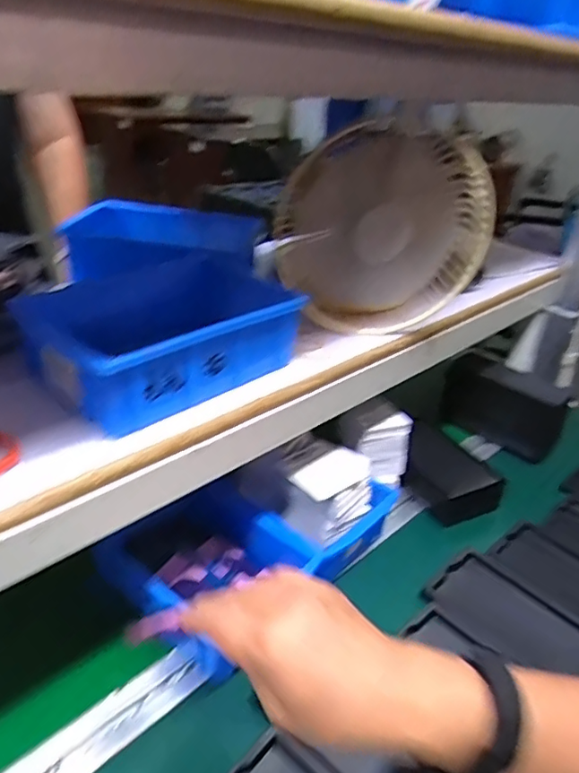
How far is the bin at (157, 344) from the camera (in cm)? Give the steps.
Endpoints: (31, 365), (303, 296)
Actual span ≈ 22.8 cm
Span in pixels = √((303 - 31)² + (365 - 296)²) = 281 px
Focal length ≈ 580 px
Depth = focal length · actual span / span in pixels = 580 · 22.8 / 281 = 47.1 cm
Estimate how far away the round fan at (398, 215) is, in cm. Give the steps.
Endpoints: (273, 227), (495, 227)
Actual span ≈ 21.5 cm
Span in pixels = 495 - 273 = 222 px
Depth = focal length · actual span / span in pixels = 580 · 21.5 / 222 = 56.2 cm
